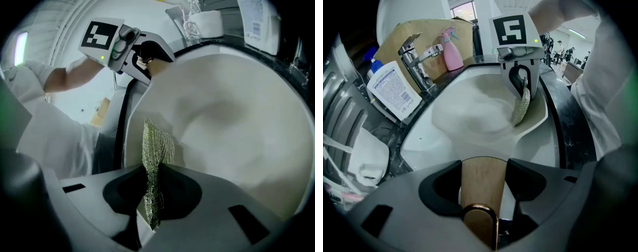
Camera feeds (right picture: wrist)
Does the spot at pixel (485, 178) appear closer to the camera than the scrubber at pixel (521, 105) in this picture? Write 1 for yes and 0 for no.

1

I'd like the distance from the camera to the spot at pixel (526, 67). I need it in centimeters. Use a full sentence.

In camera coordinates, the spot at pixel (526, 67) has a depth of 12.6 cm.

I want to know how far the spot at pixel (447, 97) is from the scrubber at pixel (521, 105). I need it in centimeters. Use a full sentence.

Measured point to point, the spot at pixel (447, 97) and the scrubber at pixel (521, 105) are 21.7 cm apart.

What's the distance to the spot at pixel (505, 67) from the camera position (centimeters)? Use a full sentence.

The spot at pixel (505, 67) appears at a camera distance of 15.1 cm.

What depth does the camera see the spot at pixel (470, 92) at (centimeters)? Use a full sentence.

The spot at pixel (470, 92) is at a depth of 26.5 cm.

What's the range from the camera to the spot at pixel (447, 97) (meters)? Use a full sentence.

The range from the camera to the spot at pixel (447, 97) is 0.222 m.

